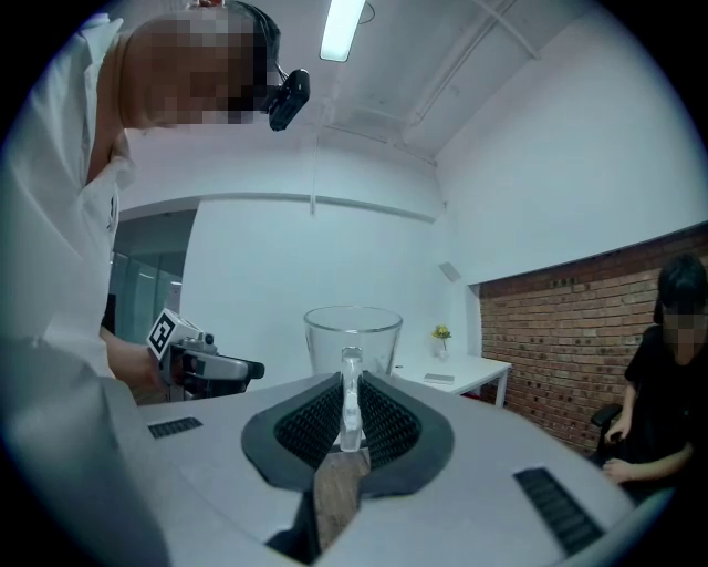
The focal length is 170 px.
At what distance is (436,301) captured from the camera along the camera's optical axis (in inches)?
59.01

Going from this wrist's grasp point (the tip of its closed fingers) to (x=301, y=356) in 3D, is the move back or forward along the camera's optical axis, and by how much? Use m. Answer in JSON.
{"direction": "forward", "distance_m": 1.024}

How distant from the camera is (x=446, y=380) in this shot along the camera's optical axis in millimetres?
845

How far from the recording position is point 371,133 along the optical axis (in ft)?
5.043

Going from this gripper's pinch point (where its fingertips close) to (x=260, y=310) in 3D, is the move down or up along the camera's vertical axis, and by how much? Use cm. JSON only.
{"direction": "down", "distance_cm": 12.3}

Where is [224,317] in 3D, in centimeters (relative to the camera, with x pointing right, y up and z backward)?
(-94.3, -22.6, -102.3)

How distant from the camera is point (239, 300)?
1.072 m

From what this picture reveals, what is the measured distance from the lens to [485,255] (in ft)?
4.050

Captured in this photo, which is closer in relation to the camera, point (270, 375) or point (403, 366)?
point (270, 375)

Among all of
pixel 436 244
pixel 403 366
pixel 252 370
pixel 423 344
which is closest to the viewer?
pixel 252 370

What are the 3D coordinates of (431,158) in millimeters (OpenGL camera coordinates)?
(1005, 1639, -1723)

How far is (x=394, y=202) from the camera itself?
1478mm

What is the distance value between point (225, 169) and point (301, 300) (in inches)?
55.72

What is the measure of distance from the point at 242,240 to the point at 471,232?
2007mm

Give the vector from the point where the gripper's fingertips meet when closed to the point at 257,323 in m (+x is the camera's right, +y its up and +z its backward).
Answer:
(-0.685, -0.217, -0.976)

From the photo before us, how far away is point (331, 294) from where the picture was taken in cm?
125.5

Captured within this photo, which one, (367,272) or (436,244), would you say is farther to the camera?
(436,244)

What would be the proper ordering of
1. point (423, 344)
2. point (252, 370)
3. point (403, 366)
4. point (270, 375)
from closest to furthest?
1. point (252, 370)
2. point (270, 375)
3. point (403, 366)
4. point (423, 344)

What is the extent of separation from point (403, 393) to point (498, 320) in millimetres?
1713

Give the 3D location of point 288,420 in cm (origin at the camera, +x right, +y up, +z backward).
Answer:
(-3.0, -6.1, -6.1)

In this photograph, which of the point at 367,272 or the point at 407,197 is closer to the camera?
the point at 367,272

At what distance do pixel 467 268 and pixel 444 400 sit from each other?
5.682 ft

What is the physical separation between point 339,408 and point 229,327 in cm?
130.0

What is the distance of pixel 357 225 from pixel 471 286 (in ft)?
4.096

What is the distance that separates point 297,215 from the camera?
1.273 m

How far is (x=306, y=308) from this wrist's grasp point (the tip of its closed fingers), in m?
1.143

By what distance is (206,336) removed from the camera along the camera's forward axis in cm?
21.5
